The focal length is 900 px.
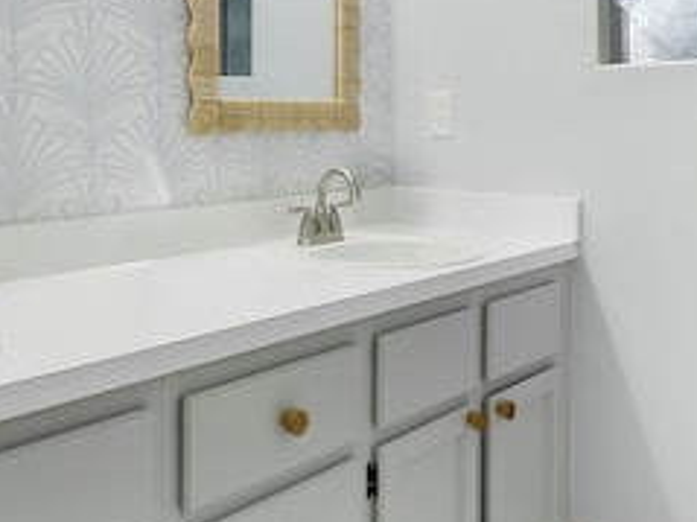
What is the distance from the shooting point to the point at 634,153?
220 centimetres

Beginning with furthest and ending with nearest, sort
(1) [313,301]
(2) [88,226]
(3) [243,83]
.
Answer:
(3) [243,83] → (2) [88,226] → (1) [313,301]

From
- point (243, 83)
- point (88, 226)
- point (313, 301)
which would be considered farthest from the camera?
point (243, 83)

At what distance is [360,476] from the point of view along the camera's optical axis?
166 centimetres

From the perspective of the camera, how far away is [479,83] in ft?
7.92

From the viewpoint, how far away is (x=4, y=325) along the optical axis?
1329 mm

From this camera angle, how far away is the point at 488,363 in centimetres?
200

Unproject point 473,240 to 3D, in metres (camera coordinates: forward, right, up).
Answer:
(2.26, 0.30, 0.06)

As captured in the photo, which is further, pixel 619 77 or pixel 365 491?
pixel 619 77

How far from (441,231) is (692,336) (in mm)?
645

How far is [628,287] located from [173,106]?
1162 mm

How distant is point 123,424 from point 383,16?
5.44ft

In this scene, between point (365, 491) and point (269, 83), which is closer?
point (365, 491)

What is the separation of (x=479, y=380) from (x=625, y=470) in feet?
1.89

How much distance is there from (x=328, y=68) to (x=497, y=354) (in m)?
0.87

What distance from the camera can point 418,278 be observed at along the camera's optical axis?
1.69 metres

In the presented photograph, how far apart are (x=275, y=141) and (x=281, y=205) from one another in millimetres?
163

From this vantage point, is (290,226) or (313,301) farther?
(290,226)

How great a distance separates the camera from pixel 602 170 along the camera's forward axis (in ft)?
7.38

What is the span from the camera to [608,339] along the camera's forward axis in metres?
2.30

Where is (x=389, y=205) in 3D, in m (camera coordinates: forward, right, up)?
(2.57, 0.11, 0.17)

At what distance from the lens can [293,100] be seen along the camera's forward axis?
7.41 feet

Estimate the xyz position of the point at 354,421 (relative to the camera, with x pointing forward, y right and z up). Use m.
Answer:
(1.63, 0.00, -0.27)
